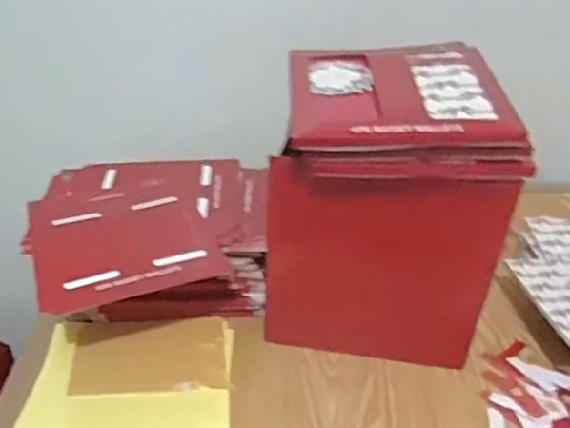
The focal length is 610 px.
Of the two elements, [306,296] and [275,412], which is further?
[306,296]

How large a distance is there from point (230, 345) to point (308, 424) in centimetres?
13.6

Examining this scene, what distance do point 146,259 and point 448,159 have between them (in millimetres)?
317

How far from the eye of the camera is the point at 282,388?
2.054 ft

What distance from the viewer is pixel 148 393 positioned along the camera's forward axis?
0.60 m

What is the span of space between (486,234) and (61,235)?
44.1 centimetres

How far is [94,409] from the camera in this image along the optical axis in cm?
57.8

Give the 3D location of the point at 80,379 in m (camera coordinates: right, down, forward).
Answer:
(-0.218, 0.177, 0.611)

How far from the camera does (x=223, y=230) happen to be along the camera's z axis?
2.254 ft

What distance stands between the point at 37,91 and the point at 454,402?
0.87m

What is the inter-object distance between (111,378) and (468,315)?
1.248 feet

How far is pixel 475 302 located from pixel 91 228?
421 millimetres

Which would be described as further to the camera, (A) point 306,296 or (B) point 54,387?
(A) point 306,296

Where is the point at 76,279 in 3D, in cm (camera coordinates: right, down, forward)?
(-21.4, 6.8, 60.2)

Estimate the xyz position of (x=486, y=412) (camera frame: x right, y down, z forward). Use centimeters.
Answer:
(20.2, 20.3, 61.6)

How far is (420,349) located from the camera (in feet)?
2.21

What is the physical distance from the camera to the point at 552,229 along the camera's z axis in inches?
32.83

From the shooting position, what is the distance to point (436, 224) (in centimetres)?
61.5

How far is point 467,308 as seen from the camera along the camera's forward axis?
641 mm

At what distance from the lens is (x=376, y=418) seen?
600 mm
